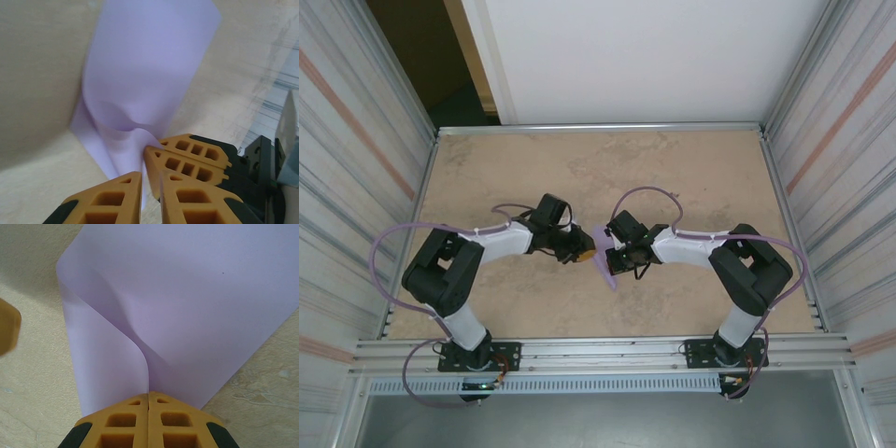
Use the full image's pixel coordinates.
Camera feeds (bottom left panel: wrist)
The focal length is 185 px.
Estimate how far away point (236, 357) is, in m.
0.079
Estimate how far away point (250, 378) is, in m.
0.078
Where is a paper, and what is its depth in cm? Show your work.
Location: (186, 308)
Opposite edges: (65, 320), (285, 320)
Size in the image = 285 - 65 = 220 px
True size ~ 10.6 cm
Distance = focal length * true size / size in the image = 185 * 10.6 / 220 = 8.9 cm
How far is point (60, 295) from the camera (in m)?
0.103
